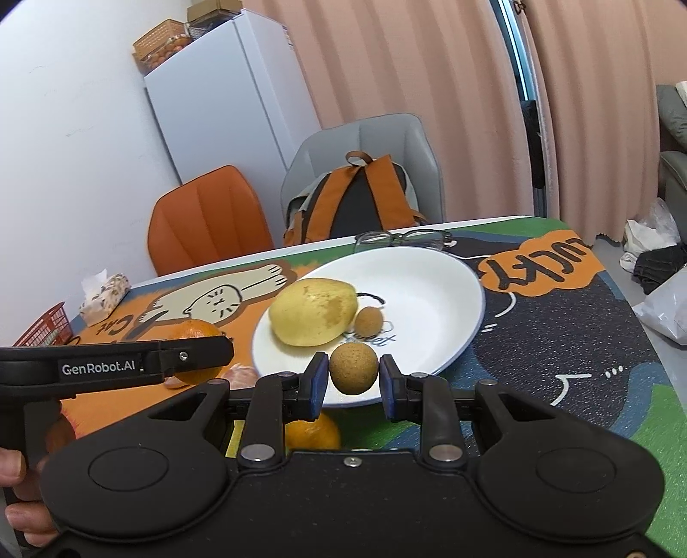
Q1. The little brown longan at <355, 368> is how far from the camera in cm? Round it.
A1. 13

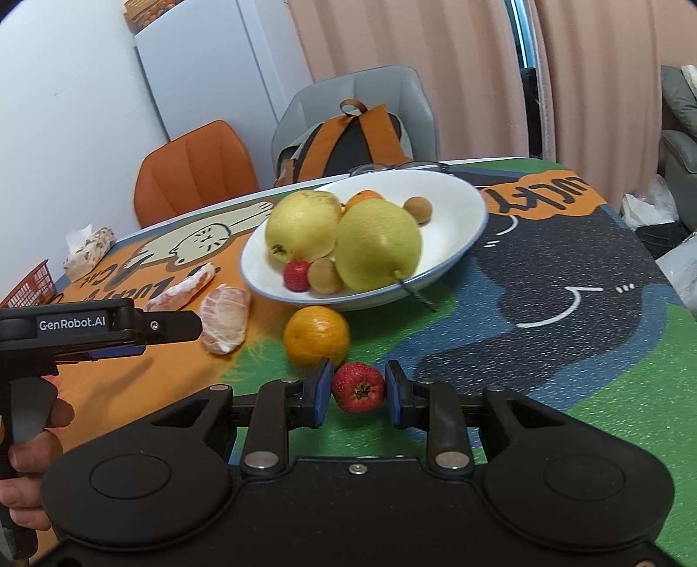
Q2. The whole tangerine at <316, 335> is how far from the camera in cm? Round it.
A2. 18

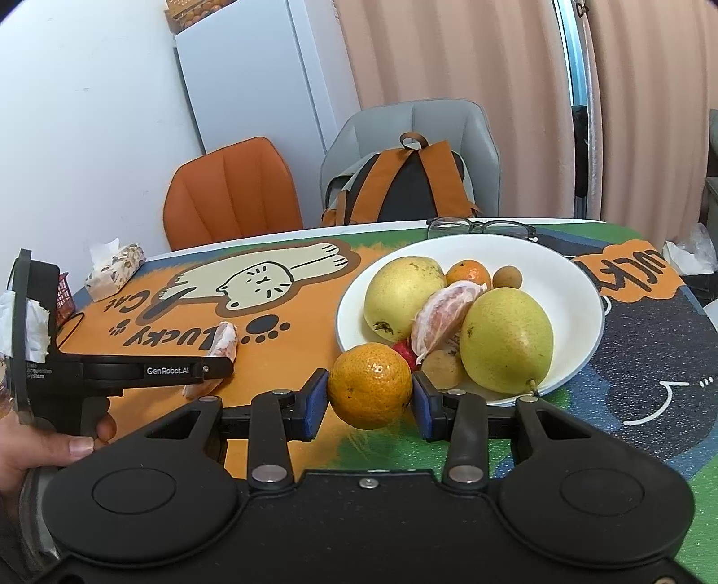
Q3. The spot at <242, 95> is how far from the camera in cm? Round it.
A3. 95

